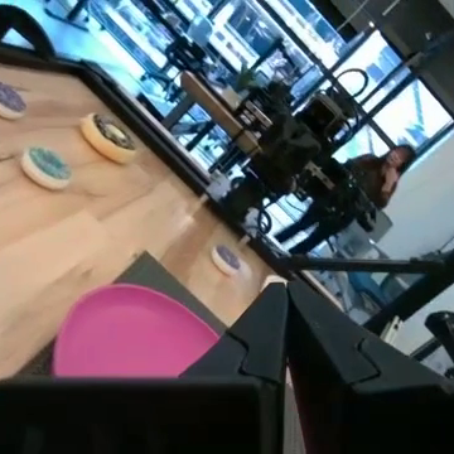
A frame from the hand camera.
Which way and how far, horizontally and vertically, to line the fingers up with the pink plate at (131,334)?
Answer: left 0.109 m; down 0.140 m
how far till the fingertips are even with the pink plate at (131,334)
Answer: 0.191 m
